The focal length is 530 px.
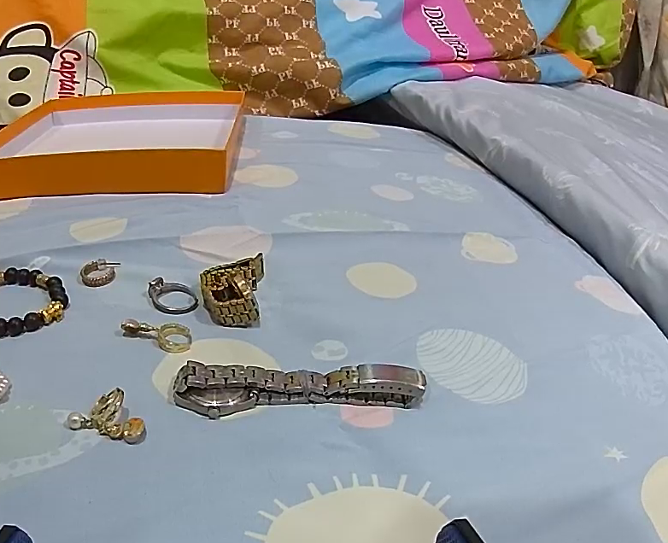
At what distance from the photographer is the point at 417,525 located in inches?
5.72

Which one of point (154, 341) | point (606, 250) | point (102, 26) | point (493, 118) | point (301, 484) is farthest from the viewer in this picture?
point (102, 26)

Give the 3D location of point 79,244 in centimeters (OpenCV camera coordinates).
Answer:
(-13.8, -1.9, 26.9)

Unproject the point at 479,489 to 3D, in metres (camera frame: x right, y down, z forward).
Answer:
(0.050, 0.069, 0.160)

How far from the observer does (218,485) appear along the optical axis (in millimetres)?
149

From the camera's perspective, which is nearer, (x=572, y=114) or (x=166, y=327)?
(x=166, y=327)

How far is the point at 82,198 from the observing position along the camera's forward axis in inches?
12.78

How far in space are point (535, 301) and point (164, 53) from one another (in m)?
0.538

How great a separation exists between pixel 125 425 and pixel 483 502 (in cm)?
12.3

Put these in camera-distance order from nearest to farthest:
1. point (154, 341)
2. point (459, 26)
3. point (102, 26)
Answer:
1. point (154, 341)
2. point (102, 26)
3. point (459, 26)

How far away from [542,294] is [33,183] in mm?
329

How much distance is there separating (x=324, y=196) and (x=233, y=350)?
172mm

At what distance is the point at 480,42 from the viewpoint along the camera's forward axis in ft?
2.355

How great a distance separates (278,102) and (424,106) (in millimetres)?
176

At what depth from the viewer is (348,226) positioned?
0.316m

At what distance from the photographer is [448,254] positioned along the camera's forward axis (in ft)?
0.986

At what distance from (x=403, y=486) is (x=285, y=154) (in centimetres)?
32.3

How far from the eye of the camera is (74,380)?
181 mm

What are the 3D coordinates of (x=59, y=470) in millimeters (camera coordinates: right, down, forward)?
(-87, 61, 144)

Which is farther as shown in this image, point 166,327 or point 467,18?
point 467,18

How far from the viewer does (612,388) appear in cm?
21.6

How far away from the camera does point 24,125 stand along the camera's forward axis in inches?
16.85

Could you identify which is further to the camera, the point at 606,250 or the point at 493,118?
the point at 493,118
